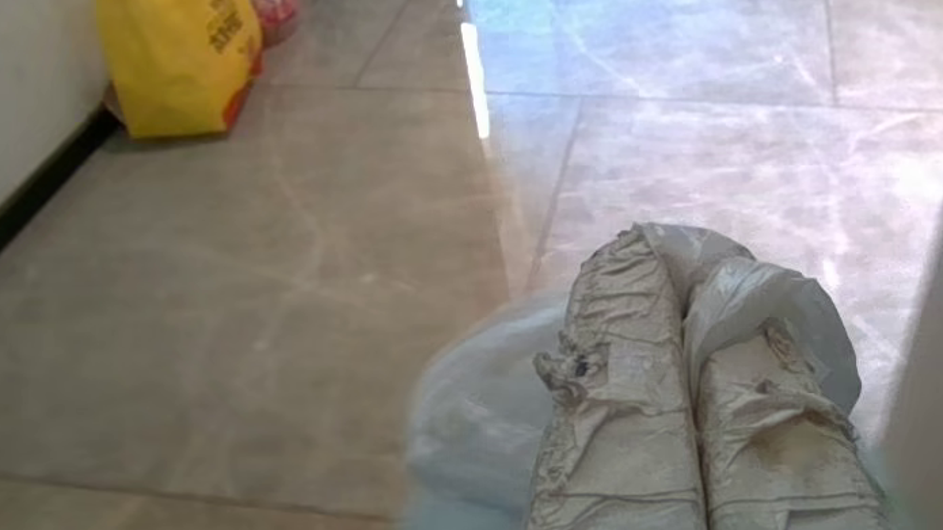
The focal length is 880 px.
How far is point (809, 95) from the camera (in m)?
1.46
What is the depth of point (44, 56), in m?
1.31
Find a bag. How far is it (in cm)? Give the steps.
Position in the image: (177, 23)
Edges: (106, 60), (254, 12)
Size in the image = √((254 - 106)² + (60 - 12)²) = 156 px
True size ≈ 25.4 cm
Depth = focal length × true size / size in the image = 880 × 25.4 / 156 = 143.3 cm
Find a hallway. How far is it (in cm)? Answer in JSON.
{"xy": [653, 33], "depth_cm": 163.3}
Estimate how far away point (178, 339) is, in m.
1.11
